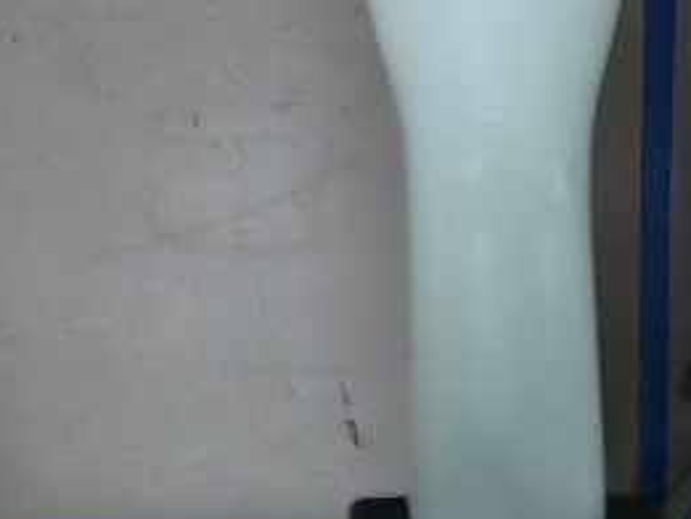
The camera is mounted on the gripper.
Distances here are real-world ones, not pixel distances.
How far is point (506, 104) from point (17, 160)? Round it.
=> 30cm.
In this picture, how far from the camera is point (125, 356)? Round it.
=> 43cm.
Does point (586, 136) appear closer to the camera than point (17, 160) in this picture? Answer yes or no.
=> Yes.
